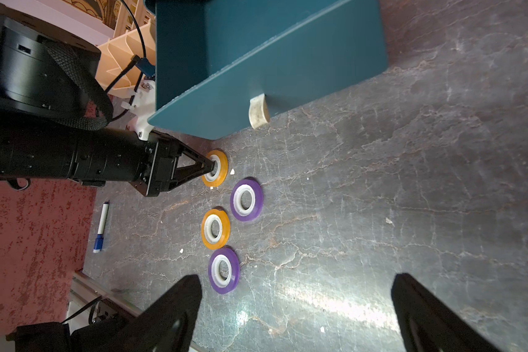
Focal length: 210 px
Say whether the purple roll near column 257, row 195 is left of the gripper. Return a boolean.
true
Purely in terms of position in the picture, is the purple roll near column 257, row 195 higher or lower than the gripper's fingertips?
In the picture, the purple roll near column 257, row 195 appears higher than the gripper's fingertips.
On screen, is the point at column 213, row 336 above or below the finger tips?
The point at column 213, row 336 appears below the finger tips in the image.
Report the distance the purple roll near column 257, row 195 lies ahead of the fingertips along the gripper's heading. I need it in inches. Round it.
Around 7 in forward.
